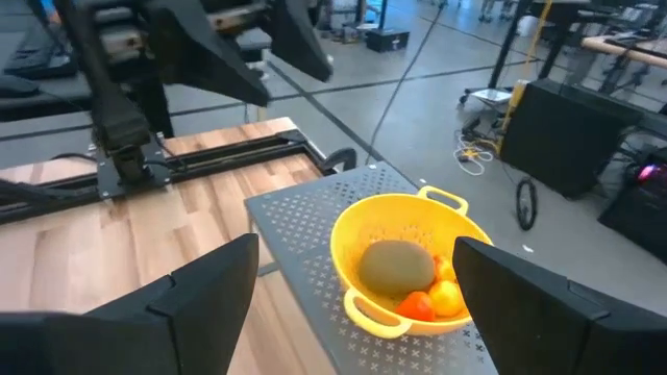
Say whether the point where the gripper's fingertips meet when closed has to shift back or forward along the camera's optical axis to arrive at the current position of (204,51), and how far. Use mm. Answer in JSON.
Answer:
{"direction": "forward", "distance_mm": 97}

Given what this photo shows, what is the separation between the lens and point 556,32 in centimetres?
265.5

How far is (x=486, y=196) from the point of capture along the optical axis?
2196mm

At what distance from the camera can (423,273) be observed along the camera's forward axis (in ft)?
1.002

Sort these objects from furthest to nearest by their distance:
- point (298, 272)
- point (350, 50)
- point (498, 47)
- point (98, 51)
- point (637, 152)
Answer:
point (498, 47) → point (350, 50) → point (637, 152) → point (298, 272) → point (98, 51)

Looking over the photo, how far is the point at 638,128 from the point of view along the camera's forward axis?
1974mm

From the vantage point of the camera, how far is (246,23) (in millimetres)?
250

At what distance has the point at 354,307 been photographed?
0.246 m

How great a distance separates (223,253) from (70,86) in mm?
1046

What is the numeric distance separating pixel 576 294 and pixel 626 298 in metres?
2.161

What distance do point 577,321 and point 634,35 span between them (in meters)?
3.136

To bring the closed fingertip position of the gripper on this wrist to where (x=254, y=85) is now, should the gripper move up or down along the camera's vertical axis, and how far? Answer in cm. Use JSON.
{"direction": "up", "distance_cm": 8.3}

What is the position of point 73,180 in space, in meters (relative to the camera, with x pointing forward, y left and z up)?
(0.651, 0.503, 0.020)

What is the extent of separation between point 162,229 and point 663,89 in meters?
5.140

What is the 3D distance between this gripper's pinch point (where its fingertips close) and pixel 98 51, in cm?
19.5

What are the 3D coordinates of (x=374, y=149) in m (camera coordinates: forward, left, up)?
(2.567, -0.330, 0.315)

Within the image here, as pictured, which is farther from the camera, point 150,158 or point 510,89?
point 510,89

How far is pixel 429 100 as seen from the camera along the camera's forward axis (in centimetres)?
337.6

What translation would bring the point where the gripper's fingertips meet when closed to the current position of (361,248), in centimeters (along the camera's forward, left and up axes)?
(24.8, -2.1, -4.2)

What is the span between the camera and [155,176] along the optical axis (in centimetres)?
66.9

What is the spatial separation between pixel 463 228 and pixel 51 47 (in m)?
1.218

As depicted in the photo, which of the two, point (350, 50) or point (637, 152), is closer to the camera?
point (637, 152)

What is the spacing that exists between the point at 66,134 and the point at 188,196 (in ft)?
7.587

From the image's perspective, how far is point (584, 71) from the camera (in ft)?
7.464

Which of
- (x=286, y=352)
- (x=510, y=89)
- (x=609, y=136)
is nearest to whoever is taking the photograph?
(x=286, y=352)

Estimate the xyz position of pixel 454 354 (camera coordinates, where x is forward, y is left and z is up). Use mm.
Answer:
(303, -112, -148)

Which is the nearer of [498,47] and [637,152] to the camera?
[637,152]
